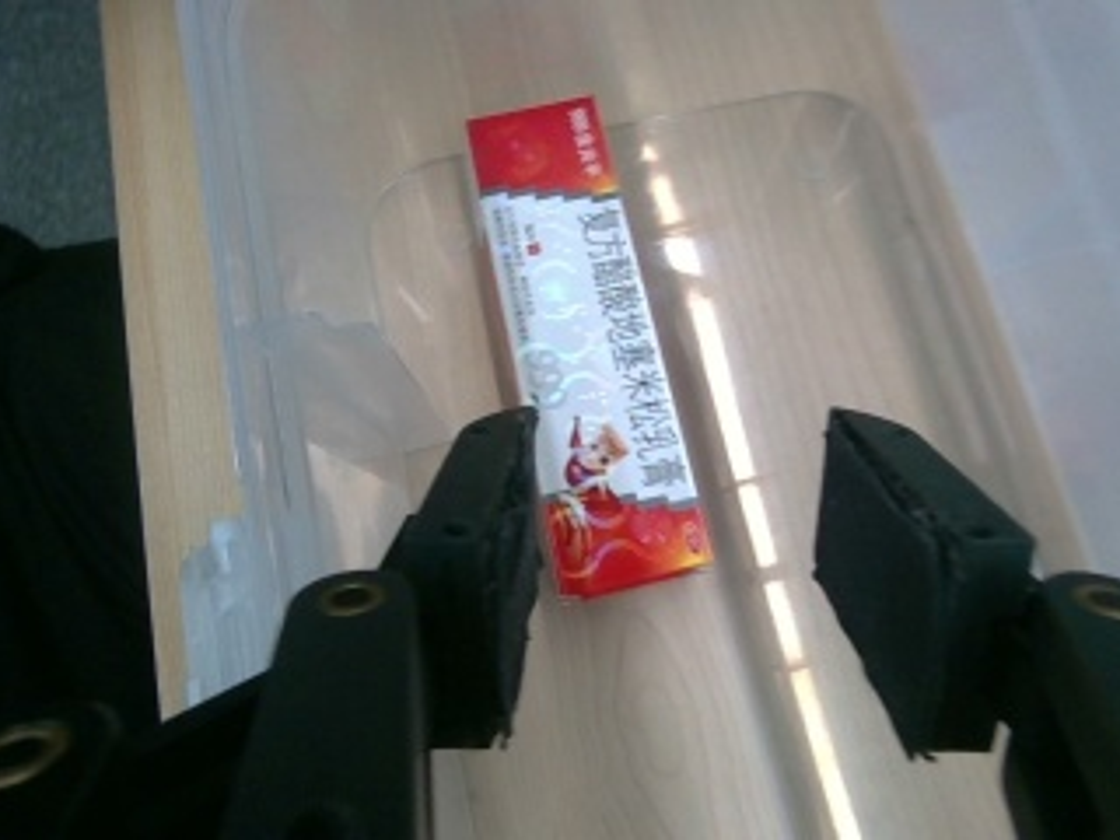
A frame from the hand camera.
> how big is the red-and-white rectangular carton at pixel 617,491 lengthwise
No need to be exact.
About 14 centimeters.
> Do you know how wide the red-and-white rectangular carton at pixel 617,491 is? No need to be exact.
Somewhere near 4 centimeters.
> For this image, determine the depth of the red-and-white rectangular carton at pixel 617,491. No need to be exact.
It's 19 centimeters away.
